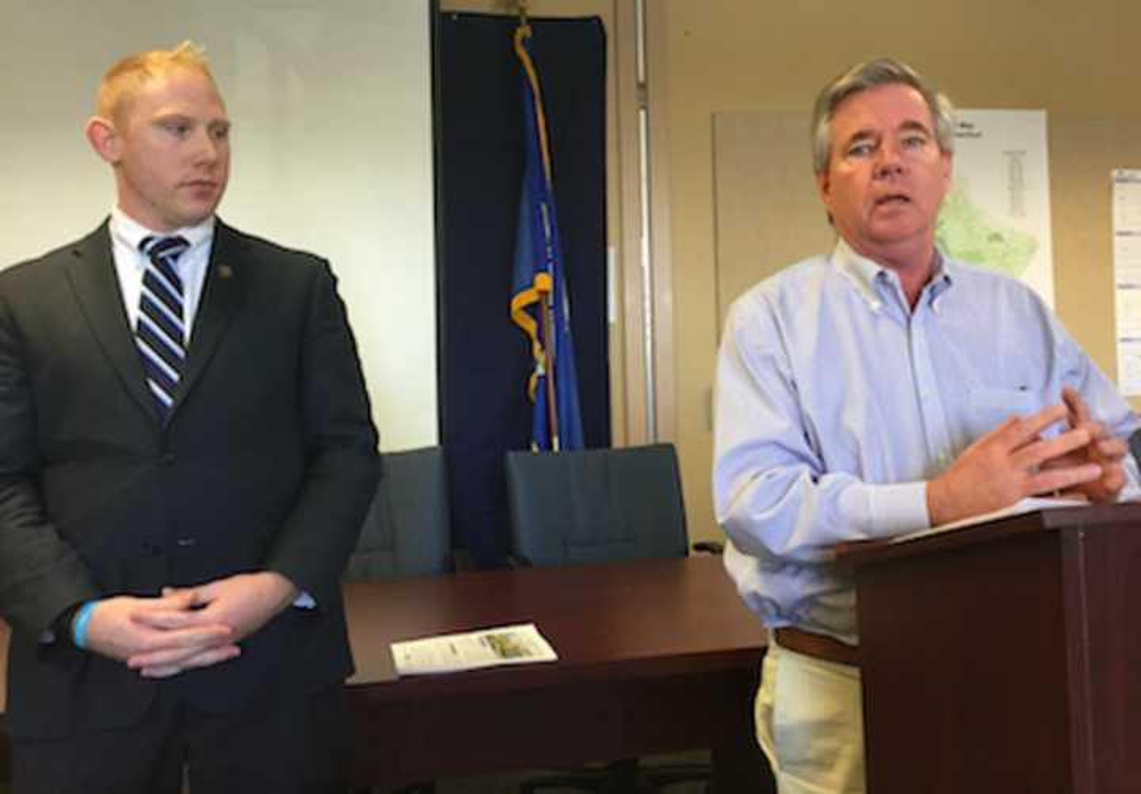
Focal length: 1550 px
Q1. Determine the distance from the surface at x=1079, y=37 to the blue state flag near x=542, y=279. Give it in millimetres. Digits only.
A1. 1854

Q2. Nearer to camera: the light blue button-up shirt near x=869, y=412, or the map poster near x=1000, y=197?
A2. light blue button-up shirt

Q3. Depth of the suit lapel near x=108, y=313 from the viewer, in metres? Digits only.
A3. 2.031

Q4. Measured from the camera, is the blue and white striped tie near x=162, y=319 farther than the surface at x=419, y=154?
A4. no

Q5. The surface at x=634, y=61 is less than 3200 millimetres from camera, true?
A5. no

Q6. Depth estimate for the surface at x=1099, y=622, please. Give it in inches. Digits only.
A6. 58.8

